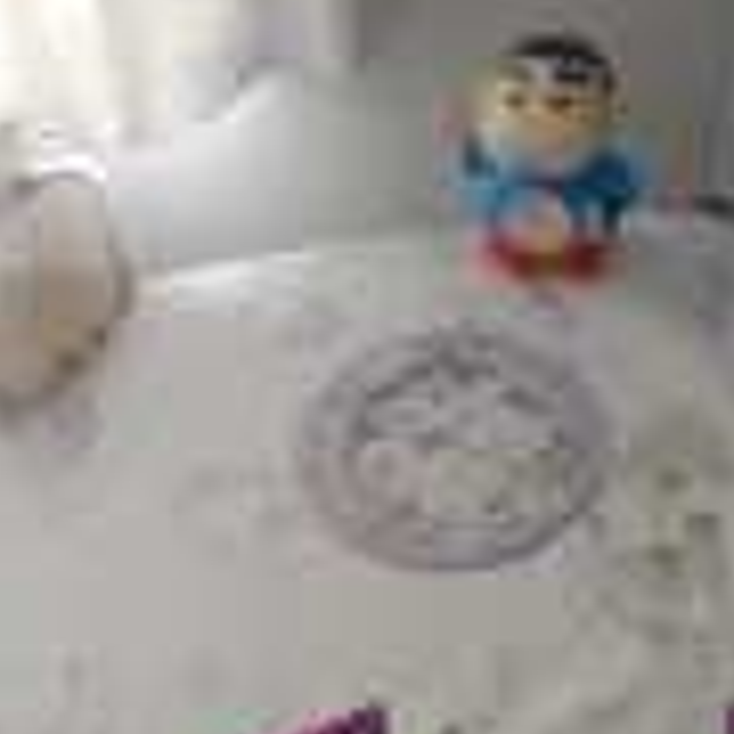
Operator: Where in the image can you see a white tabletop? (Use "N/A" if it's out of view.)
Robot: (142, 558)
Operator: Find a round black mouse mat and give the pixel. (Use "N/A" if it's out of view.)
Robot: N/A
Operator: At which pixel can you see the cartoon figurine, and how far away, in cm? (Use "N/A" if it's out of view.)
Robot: (534, 150), 53.3 centimetres
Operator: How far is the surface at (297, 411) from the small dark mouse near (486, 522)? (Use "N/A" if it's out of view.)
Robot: N/A
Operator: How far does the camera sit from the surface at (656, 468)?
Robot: 46.1 centimetres.
